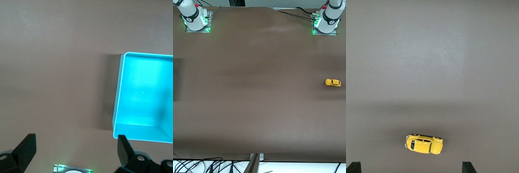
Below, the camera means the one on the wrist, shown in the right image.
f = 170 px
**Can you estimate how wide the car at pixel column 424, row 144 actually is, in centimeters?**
Looks like 4.9 cm.

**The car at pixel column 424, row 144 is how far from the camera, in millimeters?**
About 472 mm.

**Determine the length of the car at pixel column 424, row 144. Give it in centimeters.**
Best guess, 10.8 cm.

